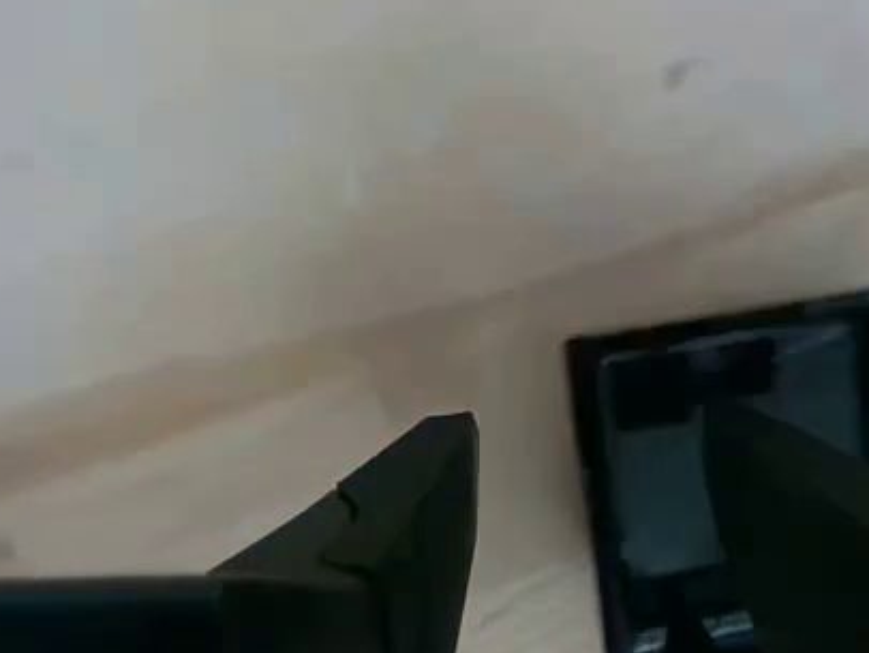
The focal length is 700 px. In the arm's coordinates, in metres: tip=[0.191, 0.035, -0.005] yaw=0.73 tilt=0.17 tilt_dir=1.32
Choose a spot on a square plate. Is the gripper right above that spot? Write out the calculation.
Square plate: at (660, 487)
Spot straight below the gripper: (575, 406)
Offset right in the picture ≈ 0.015 m
Offset up in the picture ≈ -0.016 m
Picture right, in the arm's axes = (cos(yaw), sin(yaw)) = (cos(0.73), sin(0.73)) = (0.745, 0.667)
Picture up, in the arm's axes = (-sin(yaw), cos(yaw)) = (-0.667, 0.745)
Move = offset right · picture right + offset up · picture up = 0.015 · (0.745, 0.667) + (-0.016) · (-0.667, 0.745) = (0.022, -0.002) m
New position = tip + move = (0.191, 0.035) + (0.022, -0.002) = (0.213, 0.033) m
Distance to move = √(0.022² + (-0.002)²) = 0.022 m
Lined up (within 0.02 m)? 0.022 ≥ 0.02, so no
